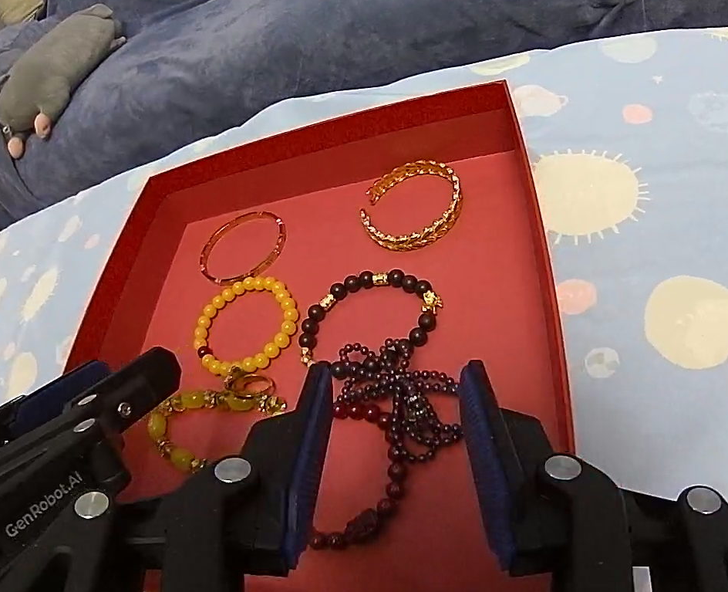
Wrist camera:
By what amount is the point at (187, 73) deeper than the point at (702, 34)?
Depth difference is 51.2 centimetres.

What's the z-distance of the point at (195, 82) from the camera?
Maybe 76.7 centimetres.

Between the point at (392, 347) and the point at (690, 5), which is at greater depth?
The point at (690, 5) is more distant.

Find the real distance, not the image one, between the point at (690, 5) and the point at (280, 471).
Looks like 85.6 centimetres.

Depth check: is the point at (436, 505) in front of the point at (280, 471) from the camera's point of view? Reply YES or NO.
NO

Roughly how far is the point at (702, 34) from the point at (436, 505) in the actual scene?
37.3 centimetres or so.

